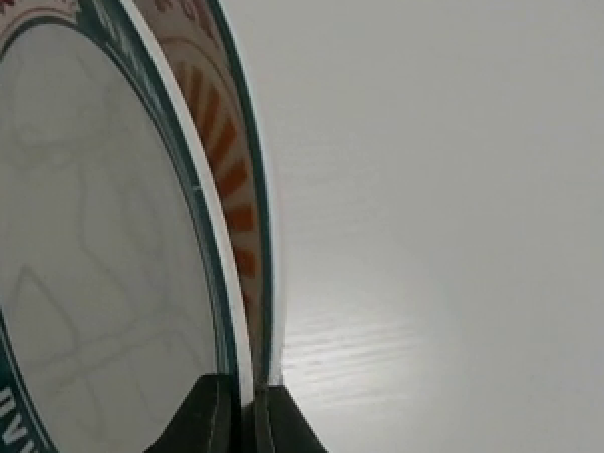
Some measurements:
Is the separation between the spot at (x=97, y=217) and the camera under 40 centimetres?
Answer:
yes
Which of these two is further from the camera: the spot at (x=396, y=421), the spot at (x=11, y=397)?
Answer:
spot at (x=396, y=421)
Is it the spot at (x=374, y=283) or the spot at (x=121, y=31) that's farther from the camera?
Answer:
spot at (x=374, y=283)
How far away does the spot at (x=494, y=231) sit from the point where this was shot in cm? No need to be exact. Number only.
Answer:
42
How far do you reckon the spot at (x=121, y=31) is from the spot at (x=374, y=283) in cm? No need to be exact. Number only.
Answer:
26
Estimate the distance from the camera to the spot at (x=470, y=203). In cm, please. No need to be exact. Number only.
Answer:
42
